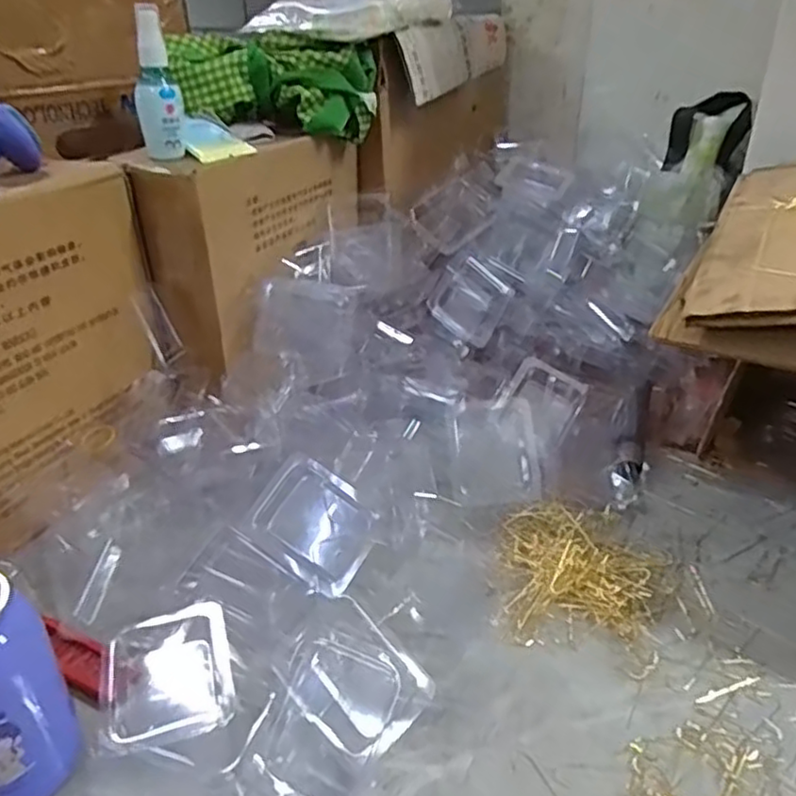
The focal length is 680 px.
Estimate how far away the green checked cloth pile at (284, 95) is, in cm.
71.0
